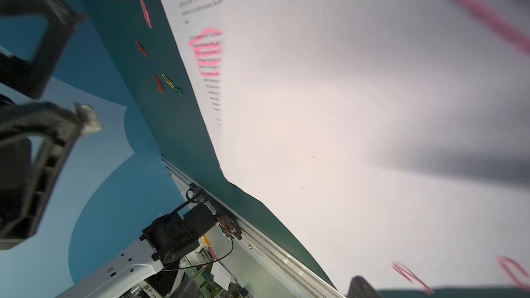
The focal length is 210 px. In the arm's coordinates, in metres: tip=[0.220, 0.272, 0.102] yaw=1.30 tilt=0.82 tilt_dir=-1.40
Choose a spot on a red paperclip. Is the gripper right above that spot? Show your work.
Red paperclip: at (147, 18)
Spot straight below the gripper: (368, 176)
Offset right in the picture ≈ -0.306 m
Offset up in the picture ≈ 0.047 m
Picture right, in the arm's axes = (cos(yaw), sin(yaw)) = (cos(1.30), sin(1.30)) = (0.267, 0.964)
Picture up, in the arm's axes = (-sin(yaw), cos(yaw)) = (-0.964, 0.267)
Move = offset right × picture right + offset up × picture up = -0.306 × (0.267, 0.964) + 0.047 × (-0.964, 0.267) = (-0.127, -0.282) m
New position = tip + move = (0.220, 0.272) + (-0.127, -0.282) = (0.093, -0.010) m
Length of the move = √((-0.127)² + (-0.282)²) = 0.309 m
Lined up (within 0.02 m)? 0.309 ≥ 0.02, so no
